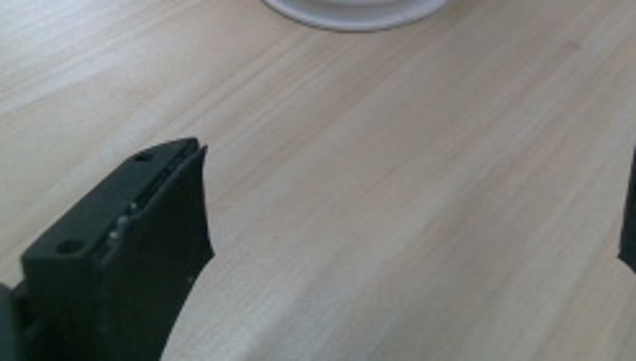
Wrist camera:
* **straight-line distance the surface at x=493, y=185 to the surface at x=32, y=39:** 15.7 centimeters
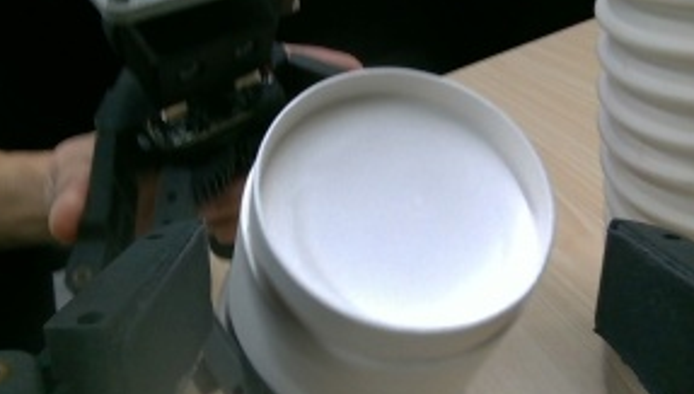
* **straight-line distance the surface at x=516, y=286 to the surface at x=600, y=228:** 23.7 centimeters
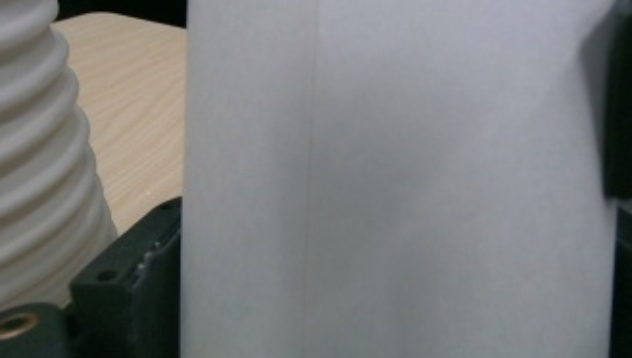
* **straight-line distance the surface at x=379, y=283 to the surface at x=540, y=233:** 2.4 centimeters
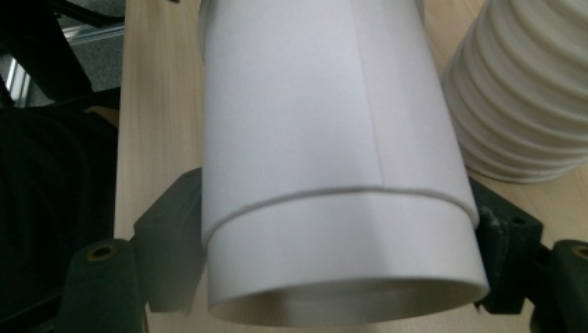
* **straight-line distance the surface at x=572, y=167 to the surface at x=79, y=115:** 37.1 centimeters
